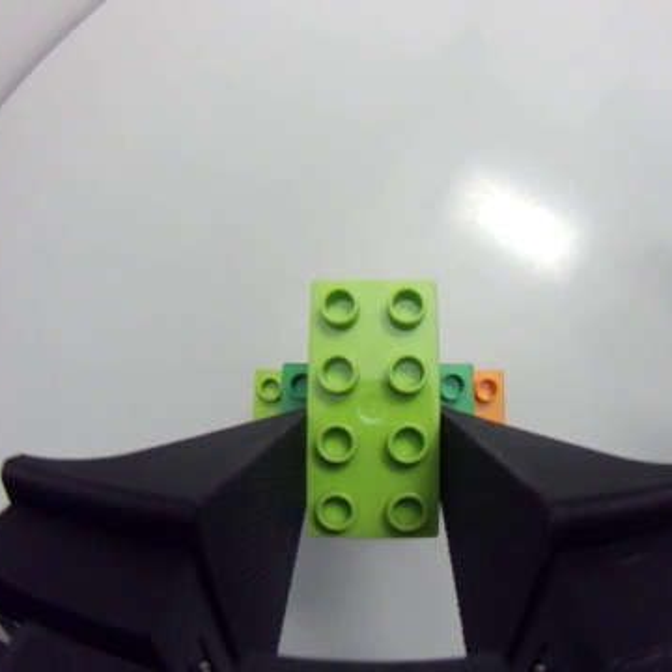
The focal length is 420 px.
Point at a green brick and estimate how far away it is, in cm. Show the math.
Position in the image: (376, 320)
Edge pixels: (308, 408), (439, 408)
Apparent span = 439 - 308 = 131 px
Actual span ≈ 3.0 cm
Distance = focal length * actual span / apparent span = 420 * 3.0 / 131 = 9.6 cm
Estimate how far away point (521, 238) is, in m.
0.22
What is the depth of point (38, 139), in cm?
27.6
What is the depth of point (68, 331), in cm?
22.0
